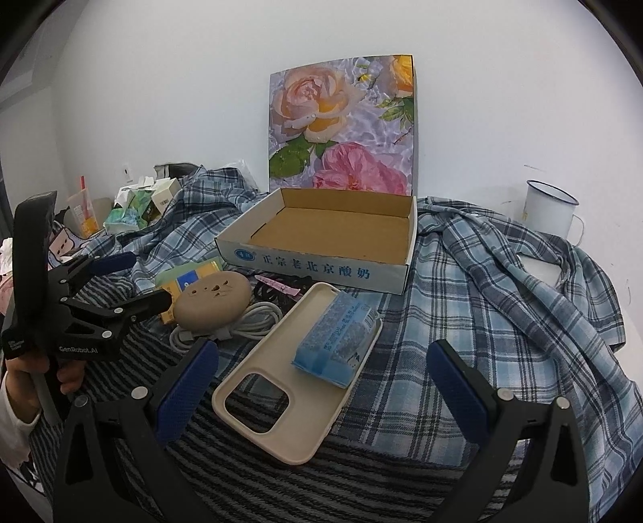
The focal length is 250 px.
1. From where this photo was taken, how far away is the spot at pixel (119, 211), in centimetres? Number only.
39.8
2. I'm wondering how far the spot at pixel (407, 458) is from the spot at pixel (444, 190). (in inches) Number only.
18.1
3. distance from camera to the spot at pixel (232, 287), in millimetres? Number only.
216
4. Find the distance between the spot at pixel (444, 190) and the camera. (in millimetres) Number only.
430
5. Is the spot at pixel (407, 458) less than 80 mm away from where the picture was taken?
no
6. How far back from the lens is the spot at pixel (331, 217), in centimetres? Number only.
39.6
